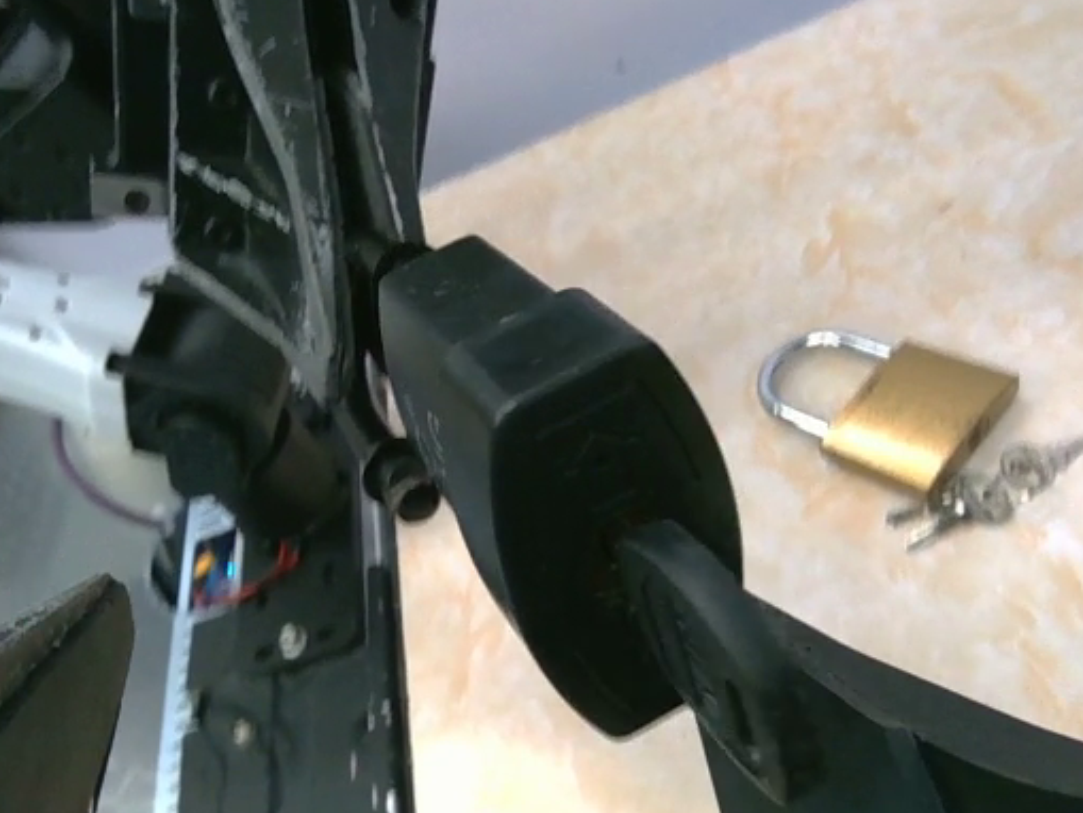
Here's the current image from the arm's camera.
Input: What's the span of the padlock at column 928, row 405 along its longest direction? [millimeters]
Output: Roughly 103 millimeters.
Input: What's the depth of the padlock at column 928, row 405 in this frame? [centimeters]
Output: Roughly 38.1 centimeters.
